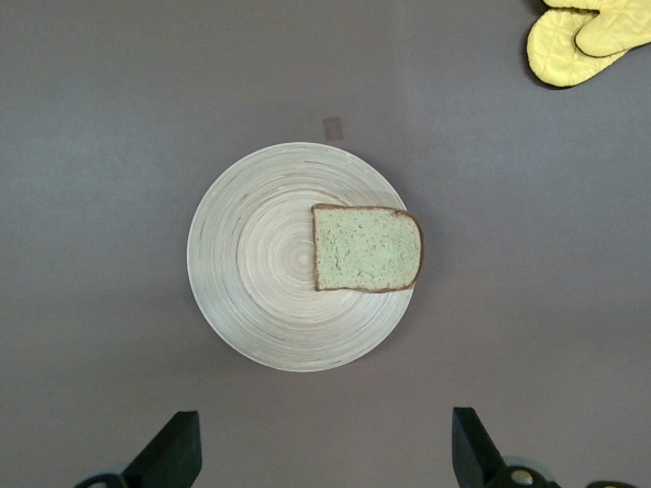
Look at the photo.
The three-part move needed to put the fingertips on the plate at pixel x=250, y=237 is 13.3 cm to the left, 5.1 cm up and 42.0 cm forward.
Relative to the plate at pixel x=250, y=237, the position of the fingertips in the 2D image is lower.
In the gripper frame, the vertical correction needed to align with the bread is 4.2 cm up.
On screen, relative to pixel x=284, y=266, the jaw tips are lower.
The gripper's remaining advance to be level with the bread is 38.5 cm.
